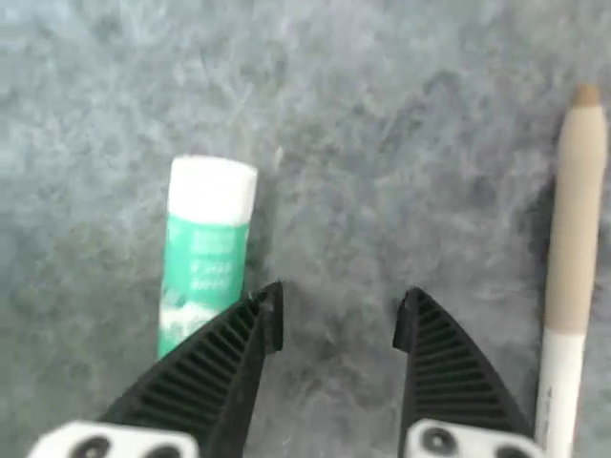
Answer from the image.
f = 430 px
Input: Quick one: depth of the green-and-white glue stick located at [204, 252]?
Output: Looks like 11.9 centimeters.
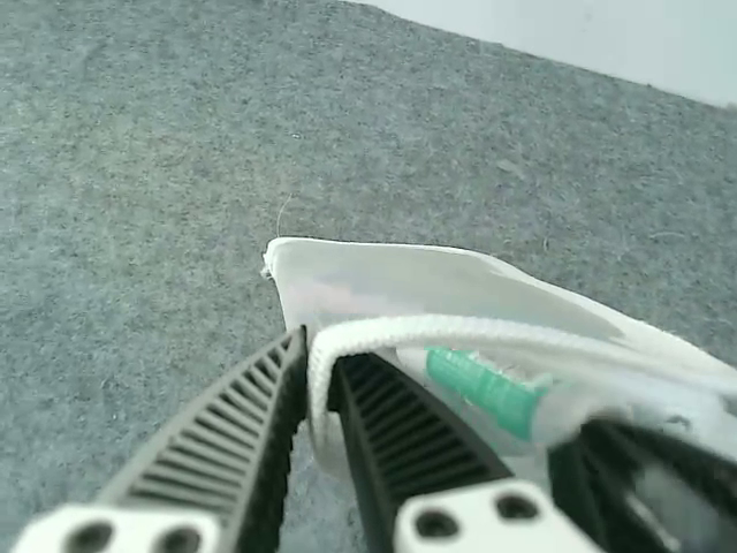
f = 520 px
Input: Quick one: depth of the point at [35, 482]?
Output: Looks like 24.5 centimeters.
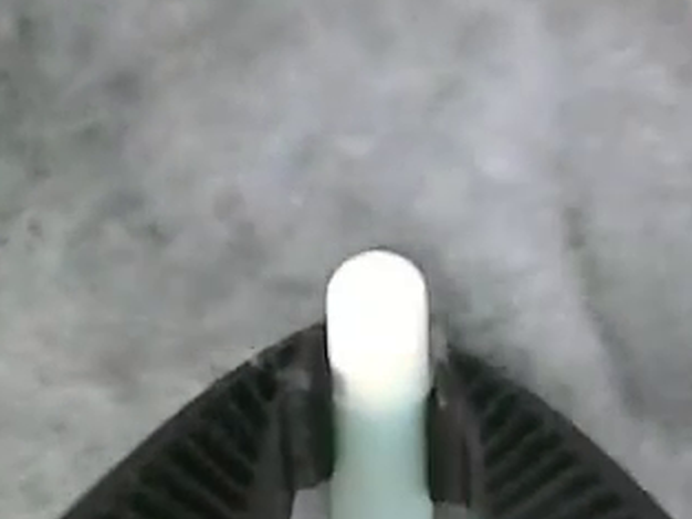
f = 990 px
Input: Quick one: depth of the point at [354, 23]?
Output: Looks like 10.7 centimeters.
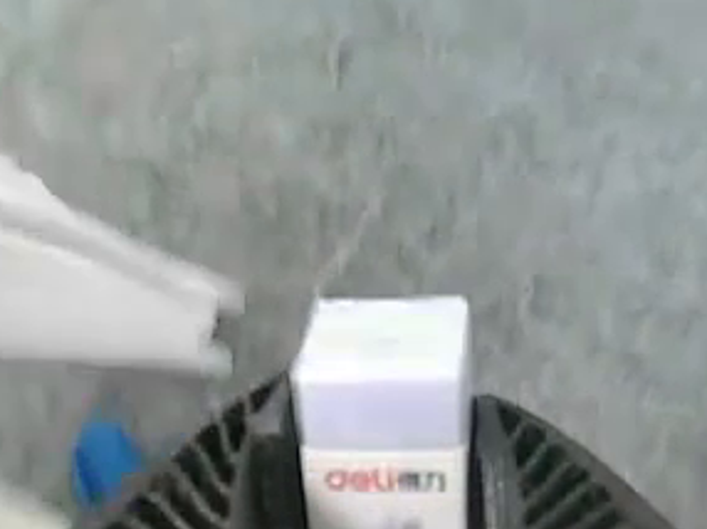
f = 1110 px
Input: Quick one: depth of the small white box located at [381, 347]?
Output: Looks like 12.6 centimeters.
